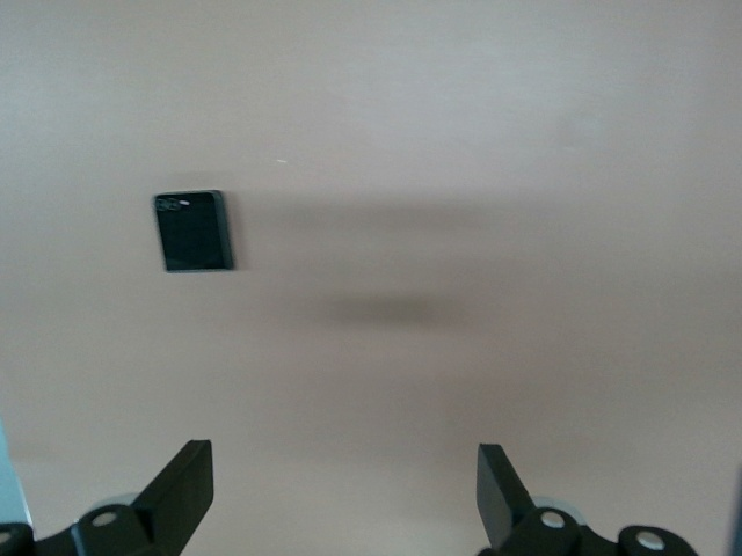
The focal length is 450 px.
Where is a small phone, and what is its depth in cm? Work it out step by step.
Position in the image: (191, 217)
Edge pixels: (187, 193), (198, 270)
Size in pixels = sqrt((198 - 187)**2 + (270 - 193)**2) = 78 px
Real size ~ 7.9 cm
Distance = focal length * real size / size in pixels = 450 * 7.9 / 78 = 45.6 cm
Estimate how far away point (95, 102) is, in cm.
43.8
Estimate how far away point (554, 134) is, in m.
0.404
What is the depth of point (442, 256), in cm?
44.9
